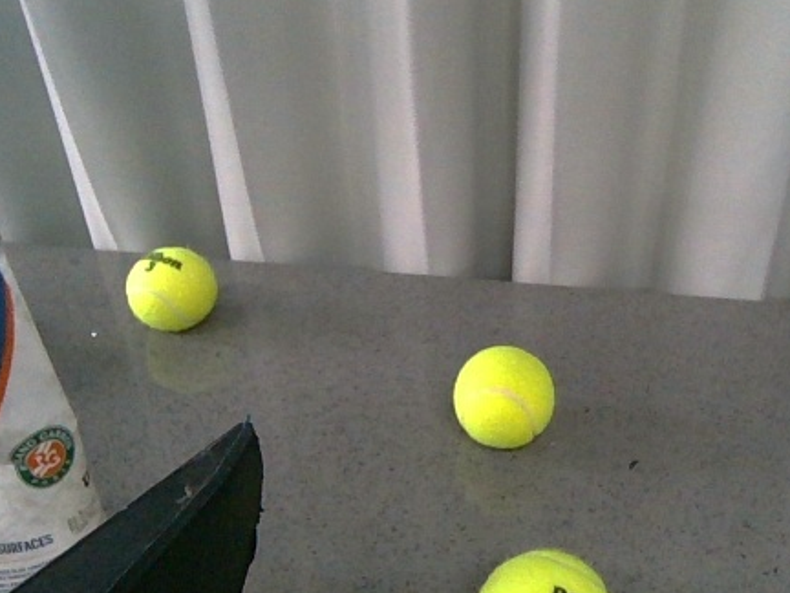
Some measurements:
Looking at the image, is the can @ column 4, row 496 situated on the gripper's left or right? left
